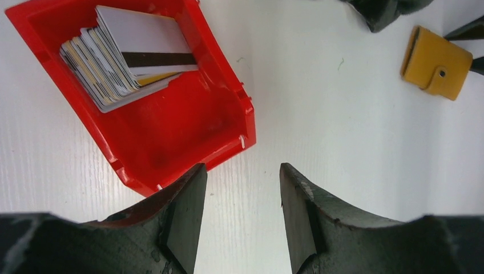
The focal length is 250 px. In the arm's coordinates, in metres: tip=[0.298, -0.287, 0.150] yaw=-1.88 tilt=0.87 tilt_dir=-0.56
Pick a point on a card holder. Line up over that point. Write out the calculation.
Card holder: at (438, 62)
Going straight down, the gripper lands at: (216, 152)
Error right in the picture ≈ 0.323 m
Error up in the picture ≈ 0.115 m
Picture right, in the arm's axes = (cos(yaw), sin(yaw)) = (cos(-1.88), sin(-1.88)) = (-0.304, -0.953)
Picture up, in the arm's axes = (-sin(yaw), cos(yaw)) = (0.953, -0.304)
Move = error right × picture right + error up × picture up = 0.323 × (-0.304, -0.953) + 0.115 × (0.953, -0.304) = (0.011, -0.343) m
Target = tip + move = (0.298, -0.287) + (0.011, -0.343) = (0.309, -0.630) m
Length of the move = √(0.011² + (-0.343)²) = 0.343 m
Lined up already (within 0.02 m)? 0.343 ≥ 0.02, so no
